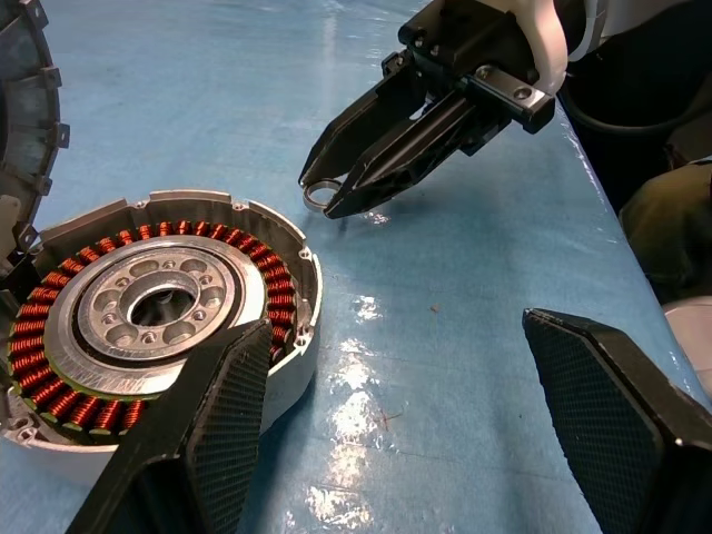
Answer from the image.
<question>How much distance separates the camera from the spot at pixel (638, 486) (centimeters)? Answer in JSON.</question>
<answer>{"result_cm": 6.4}</answer>
<question>is the spot at pixel (10, 146) nearer to camera compared to the spot at pixel (337, 26)
Answer in JSON.</question>
<answer>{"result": true}</answer>
<question>Which one's nearer, the spot at pixel (615, 448) or the spot at pixel (39, 290)? Answer in JSON.</question>
<answer>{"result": "spot at pixel (615, 448)"}</answer>
<question>How far into the scene is the spot at pixel (226, 98), counting from the camera (centimeters)? Answer in JSON.</question>
<answer>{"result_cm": 29.8}</answer>
<question>Give the depth of the spot at pixel (365, 401) relative to the camera. Give it in centimeters. Answer in JSON.</question>
<answer>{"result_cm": 15.1}</answer>
<question>What's the spatial distance between the spot at pixel (365, 401) and the spot at pixel (226, 98) (centimeters)? Answer in JSON.</question>
<answer>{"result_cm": 23.7}</answer>
